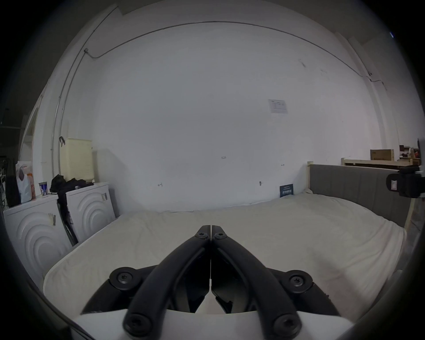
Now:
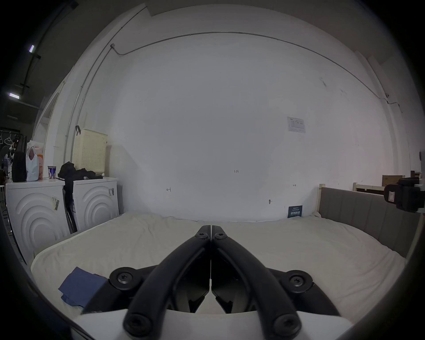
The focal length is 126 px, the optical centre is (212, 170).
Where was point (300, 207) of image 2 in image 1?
[291, 186]
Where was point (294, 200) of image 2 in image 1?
[283, 179]
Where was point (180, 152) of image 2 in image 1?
[166, 146]
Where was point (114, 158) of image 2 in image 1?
[102, 162]
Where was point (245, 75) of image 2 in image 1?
[223, 63]
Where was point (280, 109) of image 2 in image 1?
[260, 93]
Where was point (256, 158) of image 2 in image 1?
[241, 143]
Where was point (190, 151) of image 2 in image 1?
[176, 144]
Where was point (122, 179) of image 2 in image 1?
[113, 182]
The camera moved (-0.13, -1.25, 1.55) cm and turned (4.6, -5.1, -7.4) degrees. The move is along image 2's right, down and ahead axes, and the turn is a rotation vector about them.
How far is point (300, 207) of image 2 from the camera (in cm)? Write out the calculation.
Same point in image 1: (291, 186)
Lens distortion: too large to triangulate
Depth by eye ≈ 108.6 cm
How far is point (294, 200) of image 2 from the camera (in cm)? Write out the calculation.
Same point in image 1: (283, 179)
Lens distortion: too large to triangulate
Depth by eye ≈ 109.7 cm
